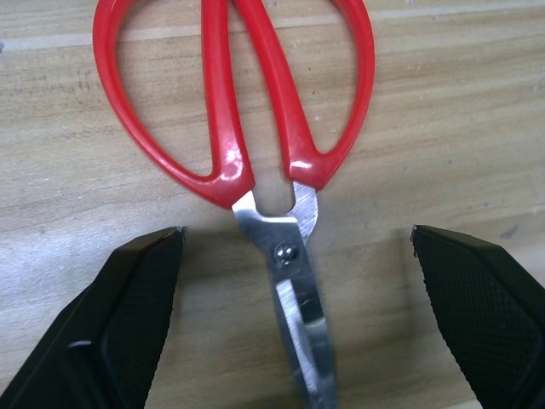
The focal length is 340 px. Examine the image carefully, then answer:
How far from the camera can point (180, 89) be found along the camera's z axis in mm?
109

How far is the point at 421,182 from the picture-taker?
116 mm

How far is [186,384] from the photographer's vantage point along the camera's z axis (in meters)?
0.101

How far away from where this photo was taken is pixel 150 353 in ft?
0.247

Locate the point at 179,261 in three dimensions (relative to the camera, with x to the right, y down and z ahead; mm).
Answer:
(-26, 15, 95)

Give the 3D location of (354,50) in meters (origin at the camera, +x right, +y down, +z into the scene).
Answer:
(0.029, -0.055, 0.118)

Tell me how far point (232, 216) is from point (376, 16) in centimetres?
8.9

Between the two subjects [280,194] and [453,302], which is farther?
[280,194]

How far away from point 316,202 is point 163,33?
0.075 m

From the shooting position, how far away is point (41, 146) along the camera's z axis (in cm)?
10.2

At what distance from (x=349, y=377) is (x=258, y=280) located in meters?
0.043

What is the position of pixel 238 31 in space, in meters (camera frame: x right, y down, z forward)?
(-0.011, -0.059, 0.113)

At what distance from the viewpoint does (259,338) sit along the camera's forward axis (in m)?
0.105

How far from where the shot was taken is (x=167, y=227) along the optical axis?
10.4 cm

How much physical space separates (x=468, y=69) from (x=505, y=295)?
9.4 cm

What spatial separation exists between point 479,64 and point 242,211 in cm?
10.5

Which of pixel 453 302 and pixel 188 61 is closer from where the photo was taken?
pixel 453 302

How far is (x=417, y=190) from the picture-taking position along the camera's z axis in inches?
4.57

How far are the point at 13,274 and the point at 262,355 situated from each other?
0.078m

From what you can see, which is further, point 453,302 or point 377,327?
point 377,327

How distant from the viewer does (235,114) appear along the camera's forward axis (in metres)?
0.103
